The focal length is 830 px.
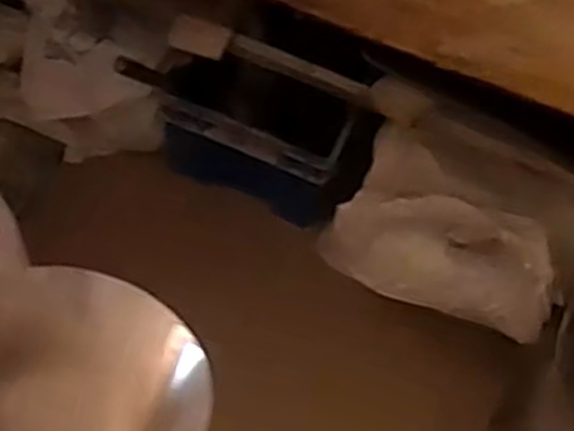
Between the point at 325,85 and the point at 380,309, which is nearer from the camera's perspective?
the point at 325,85

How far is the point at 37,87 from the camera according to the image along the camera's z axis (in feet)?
5.205

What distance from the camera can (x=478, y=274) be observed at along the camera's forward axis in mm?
1395

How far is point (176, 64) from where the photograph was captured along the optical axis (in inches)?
60.12

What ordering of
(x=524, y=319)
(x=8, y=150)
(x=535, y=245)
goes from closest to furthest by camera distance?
(x=535, y=245) → (x=524, y=319) → (x=8, y=150)

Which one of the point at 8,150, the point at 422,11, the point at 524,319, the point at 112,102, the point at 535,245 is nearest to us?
the point at 422,11

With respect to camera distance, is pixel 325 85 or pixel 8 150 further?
pixel 8 150

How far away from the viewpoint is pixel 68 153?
171.6 centimetres

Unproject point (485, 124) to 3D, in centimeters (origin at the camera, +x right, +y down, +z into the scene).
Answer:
(31.2, -14.4, 132.6)

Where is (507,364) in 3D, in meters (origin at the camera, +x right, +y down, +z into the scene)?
(0.393, 0.266, 1.503)

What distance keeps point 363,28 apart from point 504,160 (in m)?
0.380

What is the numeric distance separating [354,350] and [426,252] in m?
0.306

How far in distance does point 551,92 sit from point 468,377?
0.633 meters

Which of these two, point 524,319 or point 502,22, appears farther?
point 524,319

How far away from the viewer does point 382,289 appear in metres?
1.515

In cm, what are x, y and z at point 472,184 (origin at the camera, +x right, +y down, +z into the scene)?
(30.1, -5.0, 136.6)

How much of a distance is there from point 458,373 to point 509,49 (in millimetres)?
662

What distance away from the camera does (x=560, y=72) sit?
111.6cm

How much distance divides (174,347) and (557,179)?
80.5cm

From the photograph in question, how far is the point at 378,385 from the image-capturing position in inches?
63.37

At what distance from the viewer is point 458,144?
1.354 meters

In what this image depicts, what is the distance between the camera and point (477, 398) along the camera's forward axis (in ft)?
5.002

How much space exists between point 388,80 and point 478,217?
26.8 centimetres
